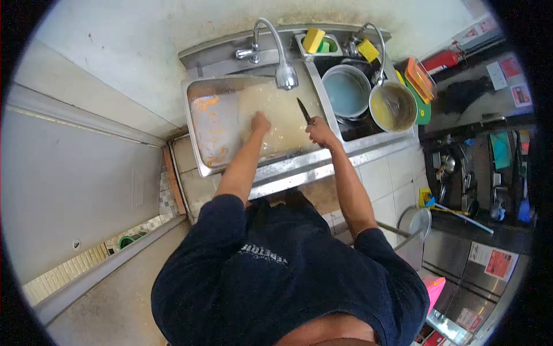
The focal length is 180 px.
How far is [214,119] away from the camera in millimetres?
607

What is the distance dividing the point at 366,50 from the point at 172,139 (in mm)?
1420

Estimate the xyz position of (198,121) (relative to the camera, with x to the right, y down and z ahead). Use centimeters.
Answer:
(-24.8, -18.6, 56.8)

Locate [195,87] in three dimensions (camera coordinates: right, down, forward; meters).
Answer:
(-0.249, -0.291, 0.511)

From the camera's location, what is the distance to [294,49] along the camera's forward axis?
1.991 ft

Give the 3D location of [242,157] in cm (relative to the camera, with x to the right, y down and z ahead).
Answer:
(-6.8, -4.3, 43.4)

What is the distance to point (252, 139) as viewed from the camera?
475mm

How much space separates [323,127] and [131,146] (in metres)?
1.131

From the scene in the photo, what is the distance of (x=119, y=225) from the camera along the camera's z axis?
0.903 meters

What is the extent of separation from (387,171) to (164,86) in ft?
6.289

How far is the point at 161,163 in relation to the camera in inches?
51.14

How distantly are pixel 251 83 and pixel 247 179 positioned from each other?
17.71 inches

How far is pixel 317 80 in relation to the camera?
63.3cm

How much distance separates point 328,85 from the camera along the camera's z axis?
0.911 metres

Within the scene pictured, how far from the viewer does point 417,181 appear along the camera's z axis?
5.044ft

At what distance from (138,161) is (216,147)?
31.84 inches

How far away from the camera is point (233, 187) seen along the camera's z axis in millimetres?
385

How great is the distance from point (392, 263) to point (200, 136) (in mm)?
633
